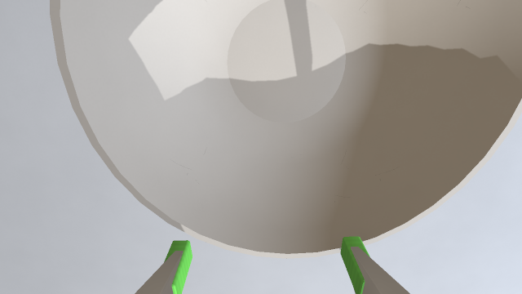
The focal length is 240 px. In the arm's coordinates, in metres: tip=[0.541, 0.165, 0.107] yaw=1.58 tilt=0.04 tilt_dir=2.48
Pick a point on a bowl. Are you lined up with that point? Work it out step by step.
Bowl: at (292, 109)
Going straight down, the gripper lands at: (264, 225)
Gap right in the image: about 0.019 m
Gap up in the image: about 0.051 m
Image right, in the arm's axes = (cos(yaw), sin(yaw)) = (cos(1.58), sin(1.58)) = (-0.009, 1.000)
Image up, in the arm's axes = (-sin(yaw), cos(yaw)) = (-1.000, -0.009)
Move = gap right * image right + gap up * image up = 0.019 * (-0.009, 1.000) + 0.051 * (-1.000, -0.009) = (-0.051, 0.019) m
Target = tip + move = (0.541, 0.165) + (-0.051, 0.019) = (0.490, 0.184) m
Distance to move = sqrt((-0.051)^2 + 0.019^2) = 0.054 m
Lined up (within 0.02 m)? 0.054 >= 0.02, so no
